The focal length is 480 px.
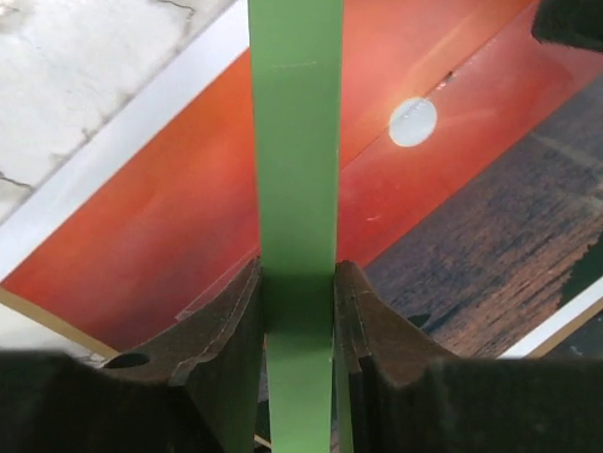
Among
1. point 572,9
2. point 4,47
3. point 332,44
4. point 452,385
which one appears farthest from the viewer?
point 4,47

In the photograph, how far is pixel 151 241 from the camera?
0.24m

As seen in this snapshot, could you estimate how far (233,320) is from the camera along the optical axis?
0.10m

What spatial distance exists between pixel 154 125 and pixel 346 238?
11.4cm

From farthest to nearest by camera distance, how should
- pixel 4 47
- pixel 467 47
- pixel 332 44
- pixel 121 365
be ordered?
pixel 467 47
pixel 4 47
pixel 332 44
pixel 121 365

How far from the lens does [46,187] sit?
0.706 ft

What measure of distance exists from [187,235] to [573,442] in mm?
222

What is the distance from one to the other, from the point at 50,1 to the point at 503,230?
0.832 feet

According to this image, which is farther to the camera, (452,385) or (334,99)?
(334,99)

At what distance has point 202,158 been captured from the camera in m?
0.22

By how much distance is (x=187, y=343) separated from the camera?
8.5cm

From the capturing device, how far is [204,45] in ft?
0.65

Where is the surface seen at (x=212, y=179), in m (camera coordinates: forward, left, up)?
(0.228, 0.042, 0.022)

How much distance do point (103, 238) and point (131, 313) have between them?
0.05 meters

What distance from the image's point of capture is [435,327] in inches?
11.96

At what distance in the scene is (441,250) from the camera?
10.85 inches

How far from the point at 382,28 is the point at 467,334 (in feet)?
0.68

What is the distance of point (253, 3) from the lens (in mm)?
104

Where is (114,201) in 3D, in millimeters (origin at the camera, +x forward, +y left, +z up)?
(223, 86, 12)

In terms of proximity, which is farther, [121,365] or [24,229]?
[24,229]

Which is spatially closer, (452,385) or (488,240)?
(452,385)

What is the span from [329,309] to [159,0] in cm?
14.3

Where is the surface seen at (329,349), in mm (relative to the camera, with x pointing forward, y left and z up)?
(144, -9, -37)
